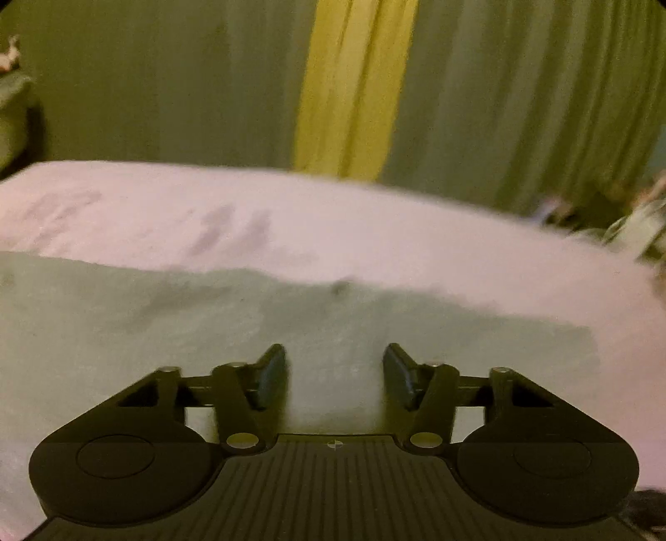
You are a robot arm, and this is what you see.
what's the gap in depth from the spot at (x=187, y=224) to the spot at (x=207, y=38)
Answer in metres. 0.467
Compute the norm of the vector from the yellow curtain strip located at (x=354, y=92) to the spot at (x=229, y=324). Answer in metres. 0.996
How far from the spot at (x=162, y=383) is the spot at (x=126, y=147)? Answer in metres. 1.387
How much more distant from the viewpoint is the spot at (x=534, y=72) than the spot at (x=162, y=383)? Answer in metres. 0.711
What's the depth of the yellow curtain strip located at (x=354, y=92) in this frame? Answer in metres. 0.938
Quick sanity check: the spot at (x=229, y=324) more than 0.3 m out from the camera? no
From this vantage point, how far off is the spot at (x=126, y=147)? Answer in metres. 1.040
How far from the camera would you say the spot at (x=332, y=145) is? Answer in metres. 1.068
